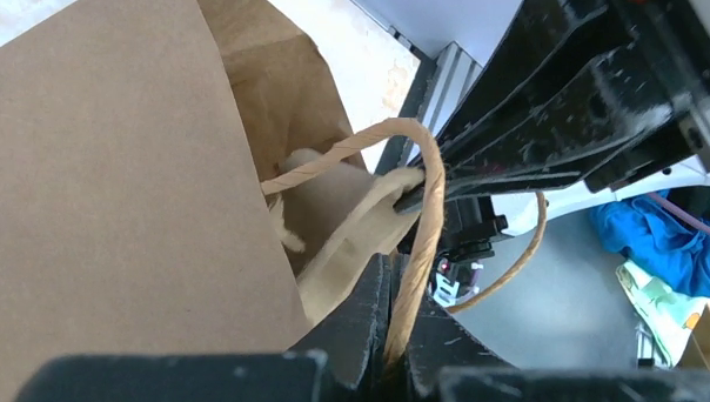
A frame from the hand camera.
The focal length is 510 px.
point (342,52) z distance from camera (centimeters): 63.5
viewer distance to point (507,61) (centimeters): 16.6
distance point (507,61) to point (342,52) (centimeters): 49.3
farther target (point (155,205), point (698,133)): point (155,205)
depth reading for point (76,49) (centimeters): 18.6
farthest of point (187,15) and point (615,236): point (615,236)
